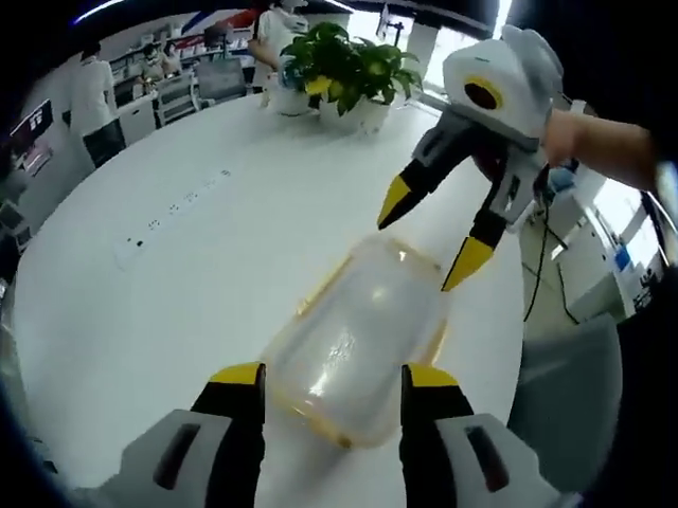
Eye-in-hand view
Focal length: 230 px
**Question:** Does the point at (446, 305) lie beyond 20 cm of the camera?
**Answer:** Yes

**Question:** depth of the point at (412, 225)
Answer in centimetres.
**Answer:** 35.2

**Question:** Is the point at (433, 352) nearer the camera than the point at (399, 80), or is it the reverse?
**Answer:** point at (433, 352)

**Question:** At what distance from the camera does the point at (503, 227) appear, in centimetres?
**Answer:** 11.9

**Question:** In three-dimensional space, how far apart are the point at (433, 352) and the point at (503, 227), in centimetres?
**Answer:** 16.9

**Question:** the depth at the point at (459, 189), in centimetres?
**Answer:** 47.2

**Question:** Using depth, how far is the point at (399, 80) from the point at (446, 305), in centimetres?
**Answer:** 54.2

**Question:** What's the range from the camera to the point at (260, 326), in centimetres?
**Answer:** 22.1

